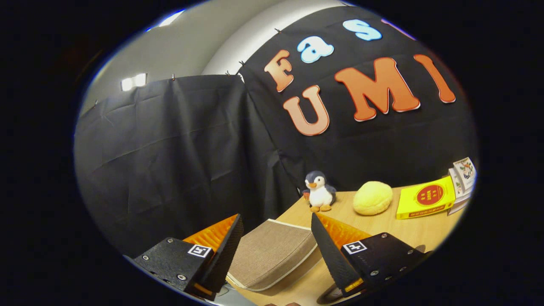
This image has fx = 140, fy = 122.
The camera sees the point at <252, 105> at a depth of 126.0 centimeters.
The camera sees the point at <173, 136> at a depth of 77.5 centimeters.
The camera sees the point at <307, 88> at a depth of 77.4 centimeters.
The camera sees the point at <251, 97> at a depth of 128.1 centimeters.
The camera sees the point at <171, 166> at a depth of 73.3 centimeters.
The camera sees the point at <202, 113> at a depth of 97.1 centimeters.
